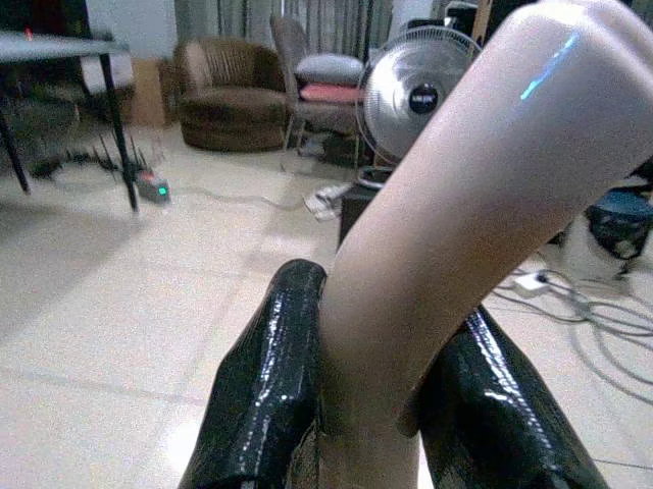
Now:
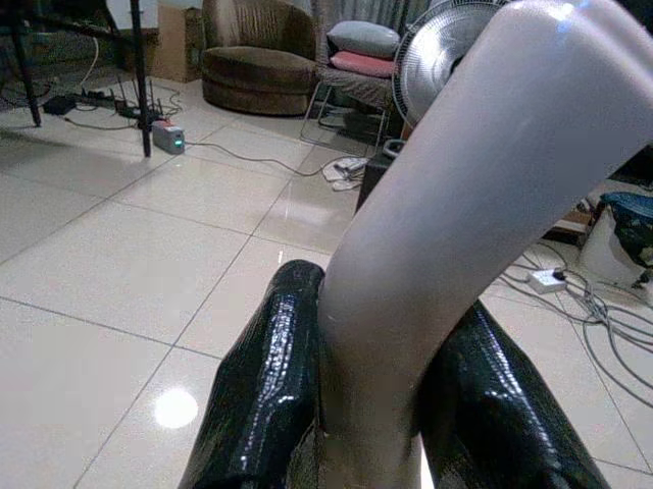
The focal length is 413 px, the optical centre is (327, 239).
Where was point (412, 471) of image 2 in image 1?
on the gripper
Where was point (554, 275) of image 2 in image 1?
[537, 278]
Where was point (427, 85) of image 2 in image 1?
[390, 114]
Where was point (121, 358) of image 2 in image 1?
[127, 415]
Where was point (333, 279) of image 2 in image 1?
on the gripper
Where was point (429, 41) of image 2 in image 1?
[388, 72]
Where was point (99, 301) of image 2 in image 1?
[101, 361]
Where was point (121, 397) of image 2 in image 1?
[130, 455]
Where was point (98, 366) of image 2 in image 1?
[105, 426]
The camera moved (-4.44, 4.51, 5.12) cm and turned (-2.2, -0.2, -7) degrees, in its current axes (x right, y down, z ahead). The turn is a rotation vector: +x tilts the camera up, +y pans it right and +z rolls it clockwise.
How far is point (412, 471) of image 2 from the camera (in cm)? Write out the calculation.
Match in image 1: it moves with the camera, so can't triangulate
Estimated depth ≈ 8.4 cm
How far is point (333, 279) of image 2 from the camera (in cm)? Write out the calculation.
Match in image 1: it moves with the camera, so can't triangulate
Estimated depth ≈ 6.7 cm
